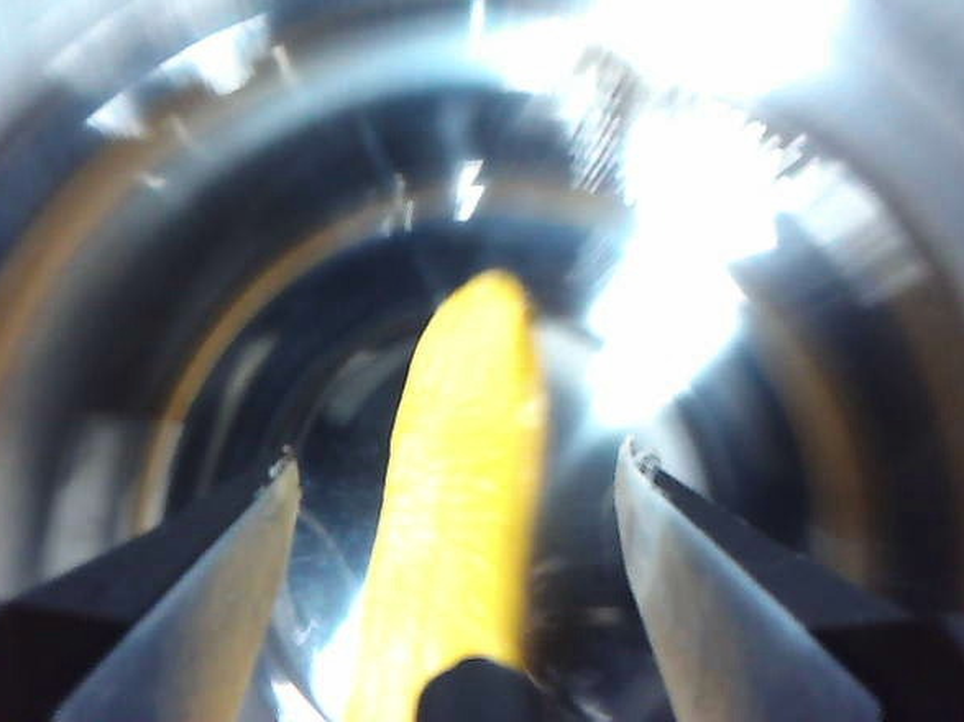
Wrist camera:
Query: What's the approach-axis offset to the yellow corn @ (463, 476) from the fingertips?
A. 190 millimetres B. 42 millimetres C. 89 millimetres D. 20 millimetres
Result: B.
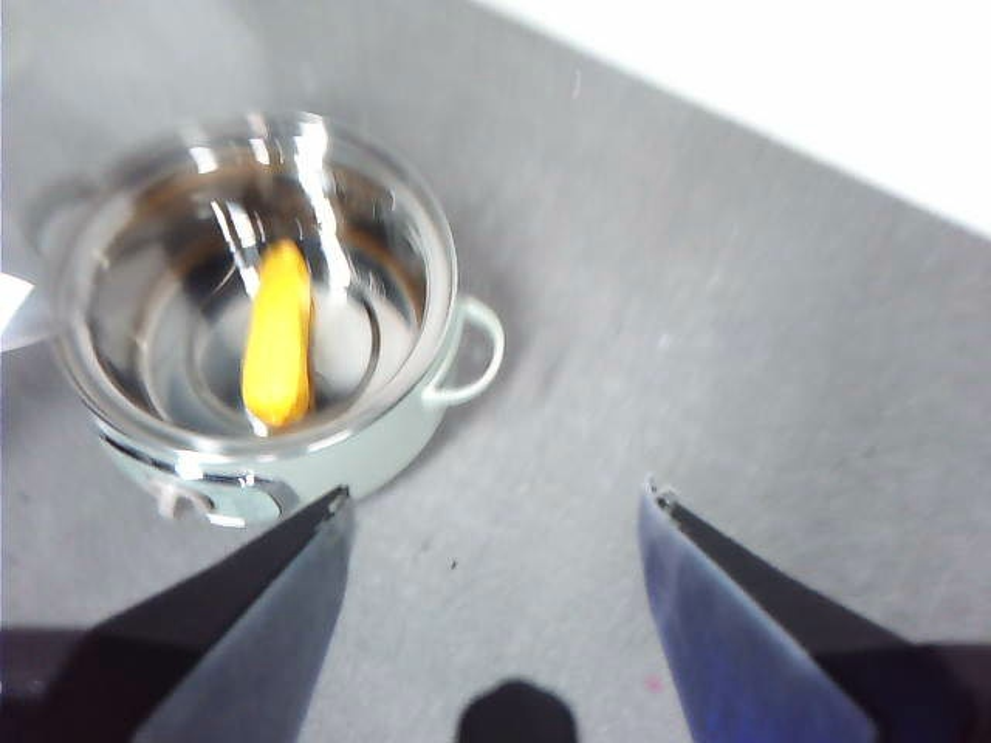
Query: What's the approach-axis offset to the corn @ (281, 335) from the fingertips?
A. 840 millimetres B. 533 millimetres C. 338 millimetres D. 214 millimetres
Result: C.
